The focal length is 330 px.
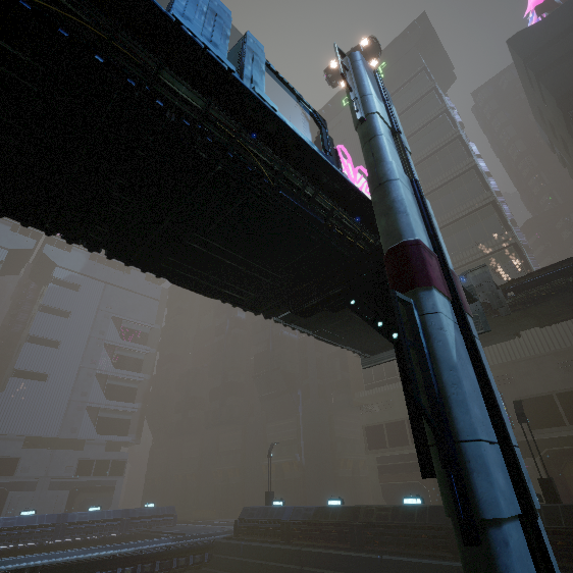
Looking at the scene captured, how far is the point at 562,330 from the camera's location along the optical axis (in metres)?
27.2

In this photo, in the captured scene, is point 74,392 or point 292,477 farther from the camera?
point 74,392

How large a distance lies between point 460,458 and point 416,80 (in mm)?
62848

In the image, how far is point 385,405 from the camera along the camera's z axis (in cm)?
3918

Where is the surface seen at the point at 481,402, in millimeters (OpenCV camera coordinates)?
(3139, 1861, 5170)

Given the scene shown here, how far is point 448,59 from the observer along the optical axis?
6217 cm

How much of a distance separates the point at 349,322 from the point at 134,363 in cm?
6746

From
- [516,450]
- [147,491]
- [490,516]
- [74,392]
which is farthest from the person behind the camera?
[147,491]

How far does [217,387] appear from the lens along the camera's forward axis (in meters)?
55.4

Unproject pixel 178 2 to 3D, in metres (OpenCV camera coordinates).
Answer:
(-1.91, -5.06, 5.88)

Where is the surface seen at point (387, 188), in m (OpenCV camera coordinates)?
(2.28, -2.21, 7.30)

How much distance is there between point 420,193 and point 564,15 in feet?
140

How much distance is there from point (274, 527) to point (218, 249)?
2443cm

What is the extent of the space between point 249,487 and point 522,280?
147ft

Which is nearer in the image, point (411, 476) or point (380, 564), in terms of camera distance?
point (380, 564)

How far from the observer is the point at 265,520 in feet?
80.3

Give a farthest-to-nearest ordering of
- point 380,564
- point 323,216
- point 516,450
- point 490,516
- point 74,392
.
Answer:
point 74,392
point 380,564
point 323,216
point 516,450
point 490,516

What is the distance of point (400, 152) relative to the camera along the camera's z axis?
9.31 metres

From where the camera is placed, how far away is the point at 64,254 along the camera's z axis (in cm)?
6686

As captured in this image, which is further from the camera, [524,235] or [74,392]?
[524,235]

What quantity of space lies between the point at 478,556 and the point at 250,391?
173ft

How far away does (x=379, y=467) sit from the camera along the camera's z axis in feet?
112

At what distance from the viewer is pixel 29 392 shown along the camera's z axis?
5412 cm
